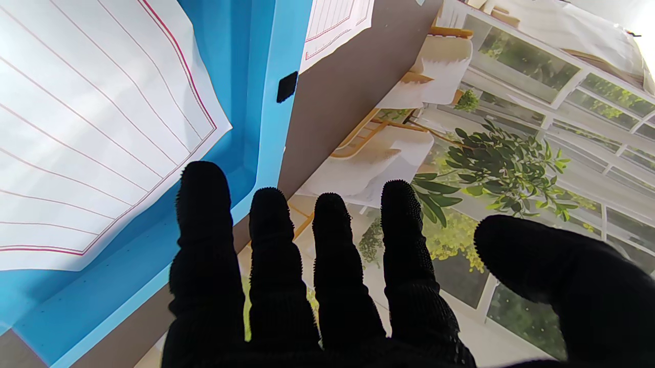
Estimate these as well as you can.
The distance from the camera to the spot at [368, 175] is 64.0 cm.
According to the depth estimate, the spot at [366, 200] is 60.7 cm from the camera.
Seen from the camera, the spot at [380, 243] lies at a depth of 55.9 cm.
